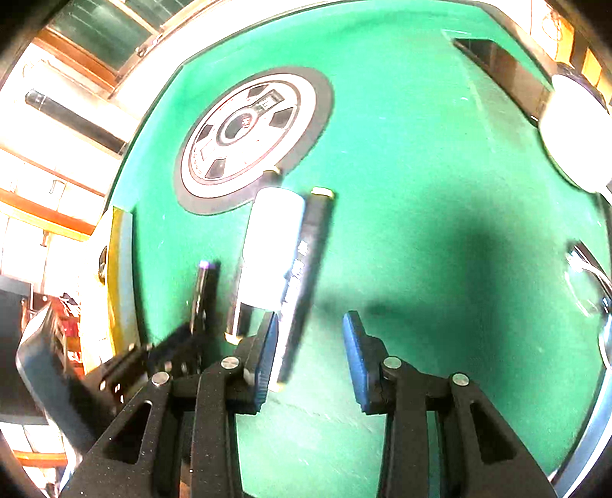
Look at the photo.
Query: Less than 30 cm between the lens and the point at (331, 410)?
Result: yes
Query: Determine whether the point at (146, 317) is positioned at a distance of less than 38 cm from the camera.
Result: yes
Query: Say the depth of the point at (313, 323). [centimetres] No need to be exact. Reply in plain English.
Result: Measured from the camera, the point at (313, 323) is 15 cm away.
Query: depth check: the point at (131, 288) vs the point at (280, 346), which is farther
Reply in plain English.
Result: Between the point at (131, 288) and the point at (280, 346), the more distant from the lens is the point at (131, 288).
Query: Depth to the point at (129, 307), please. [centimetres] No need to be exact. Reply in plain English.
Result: The distance between the lens and the point at (129, 307) is 23 cm.
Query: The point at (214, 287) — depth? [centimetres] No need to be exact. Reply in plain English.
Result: The point at (214, 287) is at a depth of 19 cm.
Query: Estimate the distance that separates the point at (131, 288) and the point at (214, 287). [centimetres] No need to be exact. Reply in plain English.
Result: The point at (131, 288) and the point at (214, 287) are 17 cm apart.
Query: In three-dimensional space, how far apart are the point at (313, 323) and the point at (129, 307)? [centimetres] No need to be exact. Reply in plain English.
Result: Measured point to point, the point at (313, 323) and the point at (129, 307) are 25 cm apart.
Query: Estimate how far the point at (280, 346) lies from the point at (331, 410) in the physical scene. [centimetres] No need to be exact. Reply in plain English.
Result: In the real scene, the point at (331, 410) and the point at (280, 346) are separated by 6 cm, point to point.
